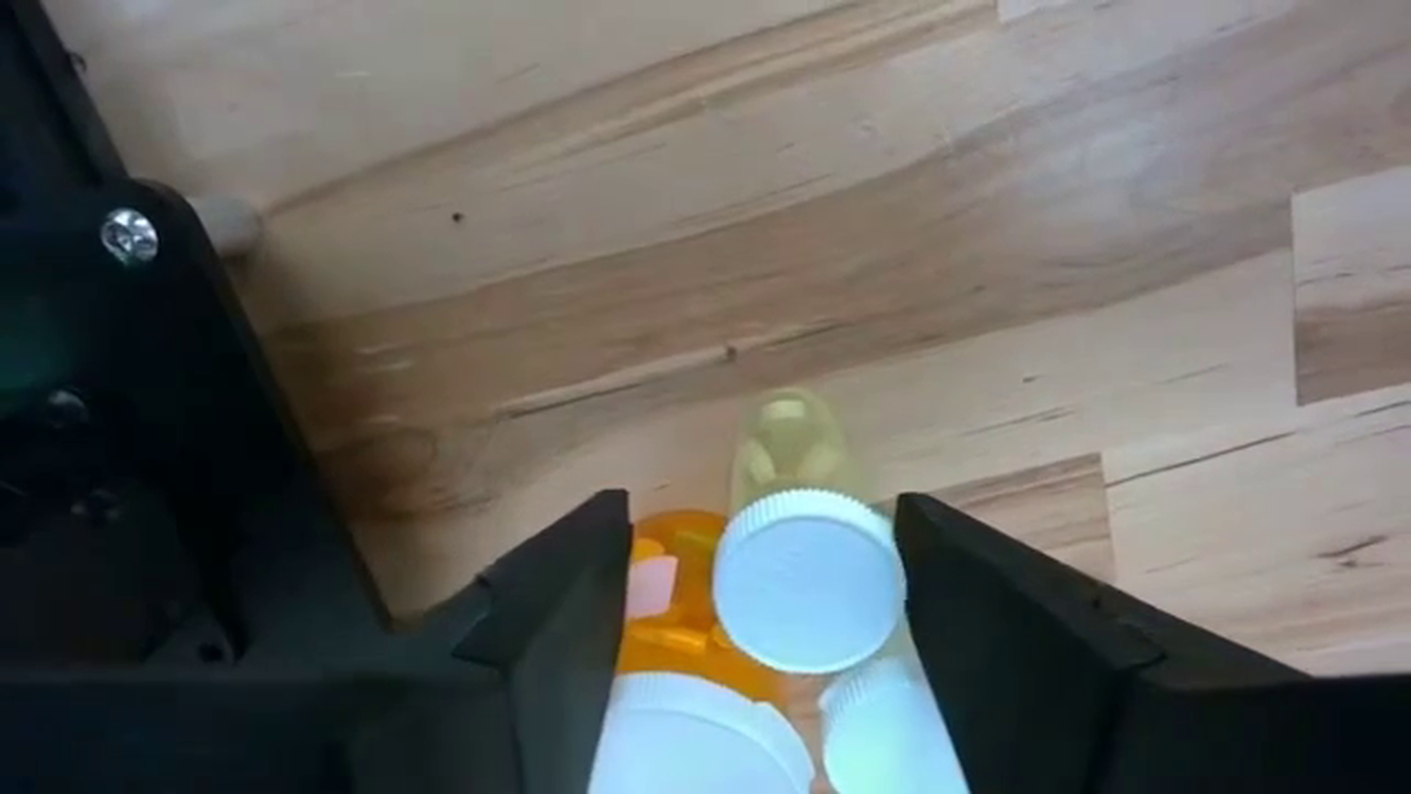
**Question:** Estimate the camera's range to the white cap @ 810,581. Reply in plain English.
**Answer:** 9.6 cm.

**Question:** teleop here, will the white cap @ 810,581 fit between the pads at 4 cm open? Write 1 for yes and 0 for no.
**Answer:** 1

